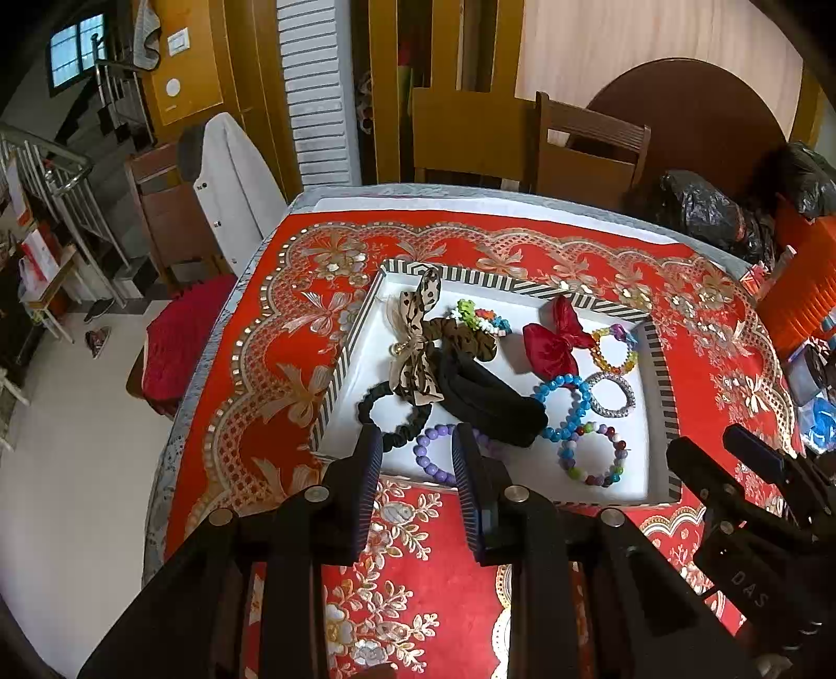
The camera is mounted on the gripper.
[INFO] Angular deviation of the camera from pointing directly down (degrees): 37
